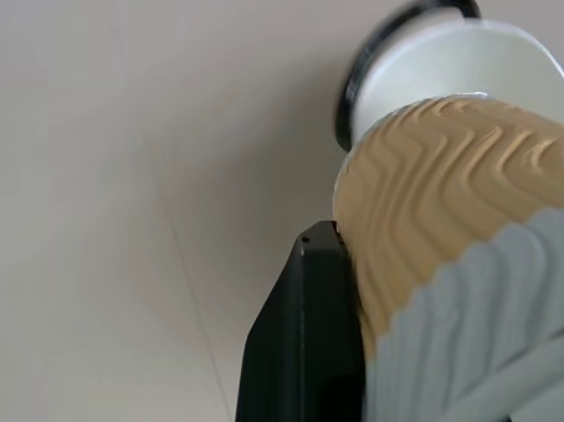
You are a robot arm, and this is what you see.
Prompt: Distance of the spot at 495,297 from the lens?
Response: The depth is 64 millimeters.

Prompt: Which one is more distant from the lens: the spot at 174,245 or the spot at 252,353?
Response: Looks like the spot at 174,245.

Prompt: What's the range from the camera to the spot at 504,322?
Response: It's roughly 62 millimeters from the lens.

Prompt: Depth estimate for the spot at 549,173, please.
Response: About 70 millimeters from the camera.

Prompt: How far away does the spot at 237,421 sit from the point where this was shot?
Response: 64 millimeters or so.

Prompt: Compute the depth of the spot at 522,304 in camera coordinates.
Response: Approximately 62 millimeters.

